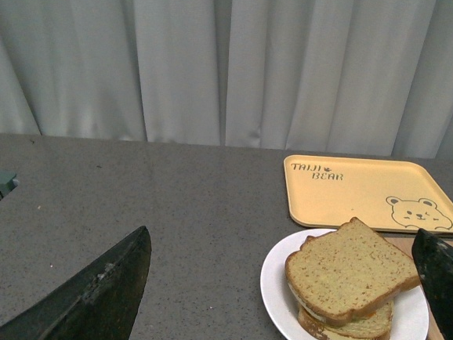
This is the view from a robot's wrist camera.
> What tool-frame translation puts the tip on the bread at (346, 272)? In cm, please. Round it. Positive means right and down and forward.
10, 21, 18
